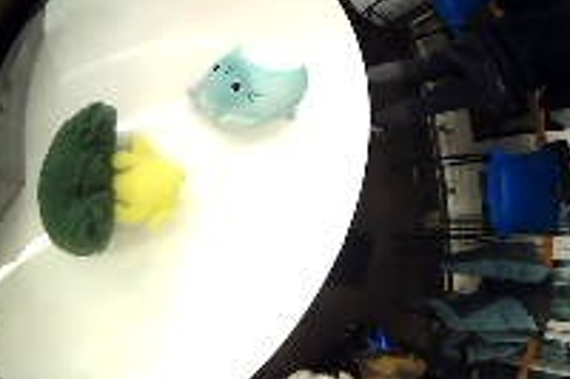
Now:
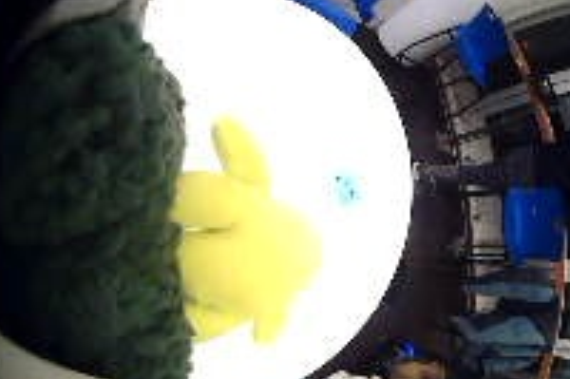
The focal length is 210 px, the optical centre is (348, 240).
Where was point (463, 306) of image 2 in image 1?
[440, 287]
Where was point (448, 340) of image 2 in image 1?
[425, 326]
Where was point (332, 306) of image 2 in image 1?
[223, 309]
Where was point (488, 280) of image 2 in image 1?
[467, 258]
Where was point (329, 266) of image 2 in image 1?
[209, 237]
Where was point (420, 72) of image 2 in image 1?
[391, 32]
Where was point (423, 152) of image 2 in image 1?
[395, 120]
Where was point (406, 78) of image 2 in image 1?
[376, 37]
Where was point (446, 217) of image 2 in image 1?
[418, 189]
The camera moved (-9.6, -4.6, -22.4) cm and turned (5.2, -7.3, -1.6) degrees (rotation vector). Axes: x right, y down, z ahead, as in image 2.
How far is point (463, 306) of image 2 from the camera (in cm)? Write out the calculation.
Match in image 1: (440, 287)
Lens distortion: too large to triangulate
Depth by eye ≈ 211.1 cm
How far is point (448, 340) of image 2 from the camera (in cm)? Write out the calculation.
Match in image 1: (425, 326)
Lens distortion: too large to triangulate
Depth by eye ≈ 196.5 cm
